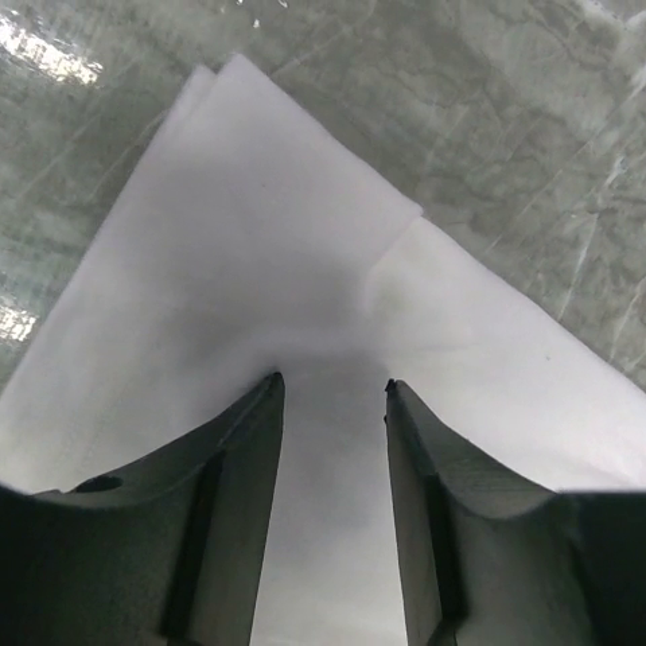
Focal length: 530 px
- Would the gripper still be short of the white cloth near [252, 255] after advancing 4 centimeters in the direction it points?
- nope
- For alignment with the white cloth, what lateral step should the arm take? [cm] A rough figure will do.
- Approximately 2 centimeters to the left.
